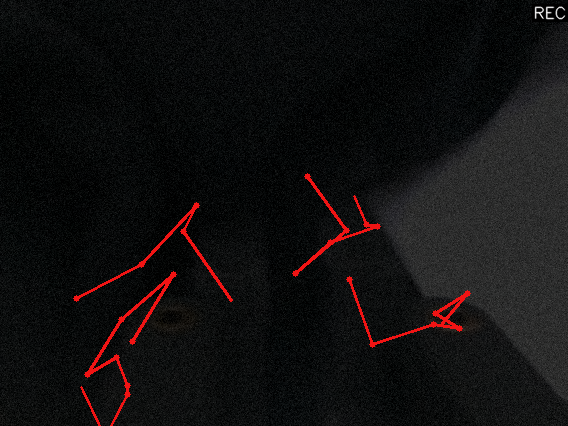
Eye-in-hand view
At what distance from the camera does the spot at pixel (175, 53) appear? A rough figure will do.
0.08 m.
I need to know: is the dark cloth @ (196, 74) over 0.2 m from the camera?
no
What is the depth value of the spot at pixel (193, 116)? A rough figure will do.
It's about 0.08 m away.
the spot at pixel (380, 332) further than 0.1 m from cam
no
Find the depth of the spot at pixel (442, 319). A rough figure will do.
0.07 m from the camera.
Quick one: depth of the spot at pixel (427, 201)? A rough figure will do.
Estimated at 0.13 m.
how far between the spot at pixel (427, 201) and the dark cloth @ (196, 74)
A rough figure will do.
Best guess: 0.07 m.
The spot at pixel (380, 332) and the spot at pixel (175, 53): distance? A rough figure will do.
Around 0.05 m.
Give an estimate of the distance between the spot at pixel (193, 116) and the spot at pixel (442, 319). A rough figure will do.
That's roughly 0.04 m.
